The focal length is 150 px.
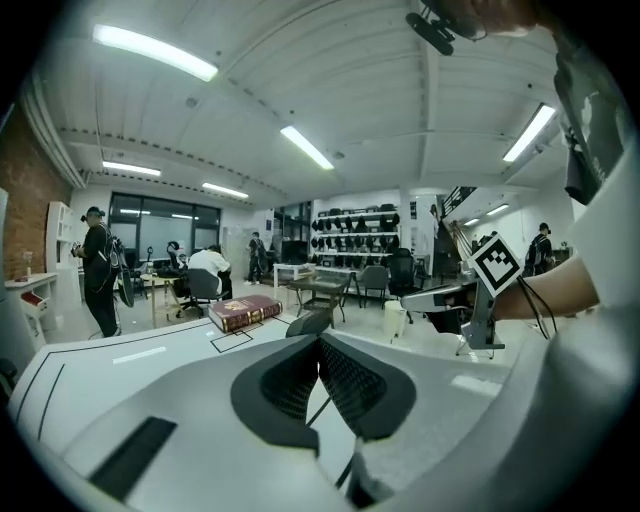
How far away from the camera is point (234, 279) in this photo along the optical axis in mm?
4586

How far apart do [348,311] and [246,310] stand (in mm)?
2329

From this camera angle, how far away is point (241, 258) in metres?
4.797

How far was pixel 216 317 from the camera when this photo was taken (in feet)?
1.268

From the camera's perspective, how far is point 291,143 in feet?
7.249

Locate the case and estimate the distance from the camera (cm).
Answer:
(311, 323), 37.4 cm

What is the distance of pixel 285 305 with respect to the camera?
2.754 m

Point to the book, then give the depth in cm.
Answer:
[245, 311], 43.1 cm

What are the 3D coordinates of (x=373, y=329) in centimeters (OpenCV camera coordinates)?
(73.6, 99.2, 186.9)

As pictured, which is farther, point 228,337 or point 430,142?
point 430,142

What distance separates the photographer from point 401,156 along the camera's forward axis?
91.58 inches

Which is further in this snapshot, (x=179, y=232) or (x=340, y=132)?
(x=179, y=232)

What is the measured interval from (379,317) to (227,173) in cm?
427.1

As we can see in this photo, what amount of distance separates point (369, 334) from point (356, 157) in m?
3.028

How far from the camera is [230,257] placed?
446.6 centimetres

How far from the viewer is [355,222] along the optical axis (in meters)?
3.154

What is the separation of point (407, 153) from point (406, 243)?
1.826 m

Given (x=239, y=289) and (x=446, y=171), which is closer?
(x=446, y=171)

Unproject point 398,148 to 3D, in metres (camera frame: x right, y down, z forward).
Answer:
(1.381, -1.893, 2.120)
